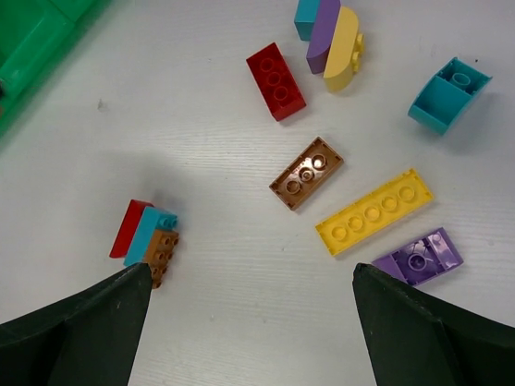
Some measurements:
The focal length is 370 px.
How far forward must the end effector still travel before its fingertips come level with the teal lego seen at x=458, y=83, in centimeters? About 16.3 cm.
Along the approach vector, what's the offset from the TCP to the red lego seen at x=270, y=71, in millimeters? About 239 mm.
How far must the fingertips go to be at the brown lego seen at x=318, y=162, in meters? About 0.202 m.
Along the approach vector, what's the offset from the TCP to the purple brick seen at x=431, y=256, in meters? About 0.081 m.
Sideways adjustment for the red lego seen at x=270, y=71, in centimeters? Right by 1.7 cm.
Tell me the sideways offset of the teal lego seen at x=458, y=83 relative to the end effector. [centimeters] Right by 14.8 cm.
